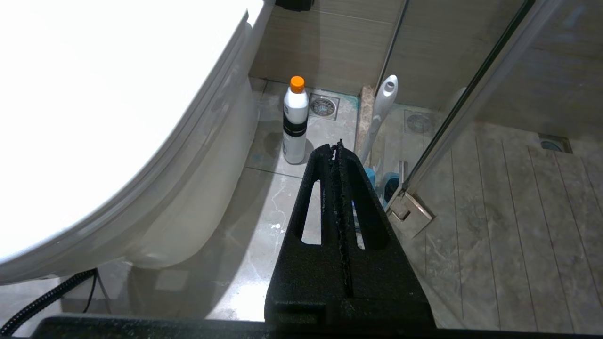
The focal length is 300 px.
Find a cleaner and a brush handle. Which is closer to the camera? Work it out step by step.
Cleaner: pixel (295, 122), depth ≈ 70.9 cm
Brush handle: pixel (382, 106), depth ≈ 44.9 cm
Depths: 44.9 < 70.9
Answer: brush handle
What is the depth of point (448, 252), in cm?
71.2
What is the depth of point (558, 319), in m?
0.661
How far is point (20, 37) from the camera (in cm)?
44.5
